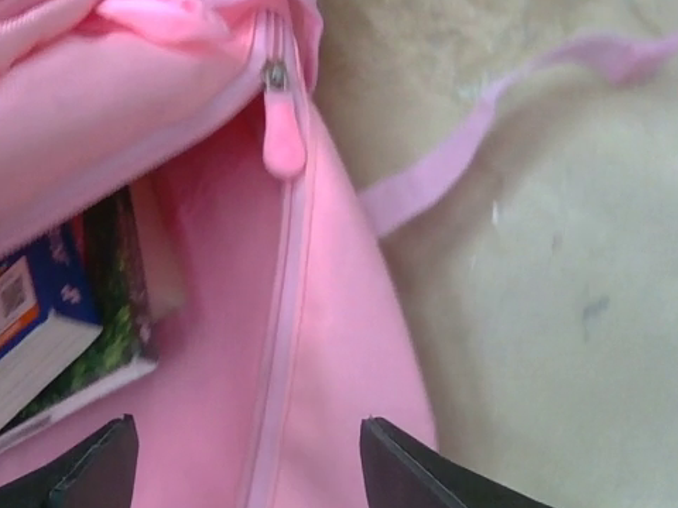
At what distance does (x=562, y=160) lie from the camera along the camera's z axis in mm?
254

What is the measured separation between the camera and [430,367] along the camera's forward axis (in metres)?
0.250

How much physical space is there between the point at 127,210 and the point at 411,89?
0.140 meters

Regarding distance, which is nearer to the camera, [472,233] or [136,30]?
[136,30]

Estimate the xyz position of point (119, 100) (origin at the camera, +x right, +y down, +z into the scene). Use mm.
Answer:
(-58, -41, 158)

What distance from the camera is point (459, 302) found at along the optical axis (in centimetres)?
25.4

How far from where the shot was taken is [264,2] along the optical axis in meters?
0.227

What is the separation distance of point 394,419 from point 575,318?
0.080m

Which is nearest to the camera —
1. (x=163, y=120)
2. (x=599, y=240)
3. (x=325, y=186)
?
(x=163, y=120)

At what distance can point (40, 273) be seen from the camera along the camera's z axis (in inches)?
8.05

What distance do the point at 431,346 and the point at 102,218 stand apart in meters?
0.143

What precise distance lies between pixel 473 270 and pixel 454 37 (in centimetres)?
11.0

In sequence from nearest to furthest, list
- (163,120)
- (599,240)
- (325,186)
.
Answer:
(163,120), (325,186), (599,240)

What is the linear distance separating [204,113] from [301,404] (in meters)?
0.097

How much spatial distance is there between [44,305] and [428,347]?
148mm

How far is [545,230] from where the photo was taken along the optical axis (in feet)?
0.817

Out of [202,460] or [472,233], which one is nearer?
[202,460]

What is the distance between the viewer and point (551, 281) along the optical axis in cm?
24.3

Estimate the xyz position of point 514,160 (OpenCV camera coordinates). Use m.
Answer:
(0.070, -0.038, 0.262)

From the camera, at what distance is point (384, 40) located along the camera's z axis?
0.993 ft

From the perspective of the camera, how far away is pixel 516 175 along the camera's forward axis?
260mm

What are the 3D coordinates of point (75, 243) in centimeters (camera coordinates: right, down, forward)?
(-10.3, -0.4, 22.9)

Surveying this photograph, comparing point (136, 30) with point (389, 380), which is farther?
point (389, 380)
